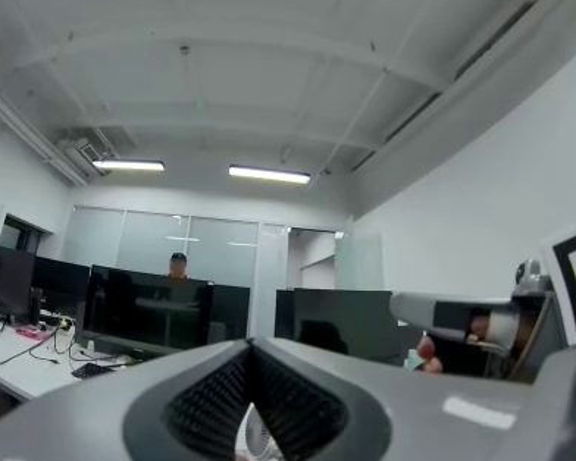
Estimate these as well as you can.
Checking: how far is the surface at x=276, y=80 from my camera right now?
Its depth is about 2.39 m.
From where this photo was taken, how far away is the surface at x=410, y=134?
Close to 2.85 m.
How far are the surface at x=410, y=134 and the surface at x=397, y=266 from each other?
Somewhere around 1.79 m.
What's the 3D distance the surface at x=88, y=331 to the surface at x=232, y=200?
Close to 3.11 m.
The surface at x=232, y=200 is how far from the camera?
Approximately 3.65 m.
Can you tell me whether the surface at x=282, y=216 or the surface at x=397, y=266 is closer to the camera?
That would be the surface at x=397, y=266.
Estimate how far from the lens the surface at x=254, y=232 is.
Maybe 3.61 m.
